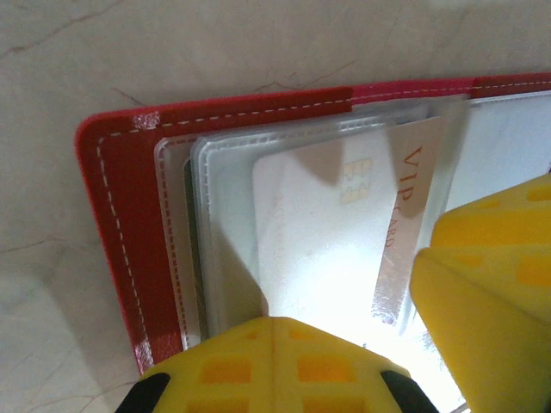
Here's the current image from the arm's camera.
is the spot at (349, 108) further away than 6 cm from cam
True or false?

true

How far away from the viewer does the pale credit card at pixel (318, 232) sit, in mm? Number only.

83

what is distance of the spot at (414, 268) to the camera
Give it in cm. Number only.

8.3

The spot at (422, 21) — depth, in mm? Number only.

84

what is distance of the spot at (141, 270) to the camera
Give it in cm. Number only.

7.3

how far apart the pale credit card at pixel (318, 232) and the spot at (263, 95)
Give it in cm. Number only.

3.5

